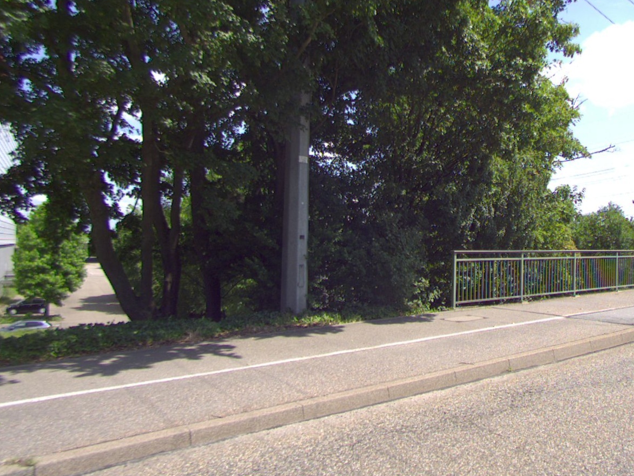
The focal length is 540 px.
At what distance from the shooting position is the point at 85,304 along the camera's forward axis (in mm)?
66157

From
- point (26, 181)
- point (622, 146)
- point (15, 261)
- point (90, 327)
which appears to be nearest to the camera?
point (90, 327)

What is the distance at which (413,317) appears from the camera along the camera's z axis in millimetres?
9803

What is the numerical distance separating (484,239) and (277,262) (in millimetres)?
5119

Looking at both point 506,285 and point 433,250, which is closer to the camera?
point 506,285

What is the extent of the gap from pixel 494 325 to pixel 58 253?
48.4 ft

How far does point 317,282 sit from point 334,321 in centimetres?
163

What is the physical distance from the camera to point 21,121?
693 centimetres

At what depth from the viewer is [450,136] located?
46.2ft

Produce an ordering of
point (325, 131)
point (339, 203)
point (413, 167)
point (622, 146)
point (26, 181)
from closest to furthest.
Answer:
1. point (339, 203)
2. point (413, 167)
3. point (26, 181)
4. point (325, 131)
5. point (622, 146)

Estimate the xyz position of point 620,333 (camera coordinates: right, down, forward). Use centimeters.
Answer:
(484, 148, 802)

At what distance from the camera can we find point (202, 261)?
36.7 feet

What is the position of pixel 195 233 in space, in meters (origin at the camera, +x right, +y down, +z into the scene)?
(-2.74, -0.10, 12.76)

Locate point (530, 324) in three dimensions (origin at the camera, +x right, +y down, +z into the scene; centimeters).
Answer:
(373, 145, 900)

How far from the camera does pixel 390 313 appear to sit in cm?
1003

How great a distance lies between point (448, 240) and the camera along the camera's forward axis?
12.9 m

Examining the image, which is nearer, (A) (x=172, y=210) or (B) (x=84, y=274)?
(A) (x=172, y=210)

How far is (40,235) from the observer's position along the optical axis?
1799cm

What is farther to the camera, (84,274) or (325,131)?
(84,274)

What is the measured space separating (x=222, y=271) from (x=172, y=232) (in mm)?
1456

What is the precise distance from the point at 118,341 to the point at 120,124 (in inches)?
119

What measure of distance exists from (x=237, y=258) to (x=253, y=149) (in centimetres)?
320

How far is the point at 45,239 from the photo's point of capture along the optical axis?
18065 millimetres
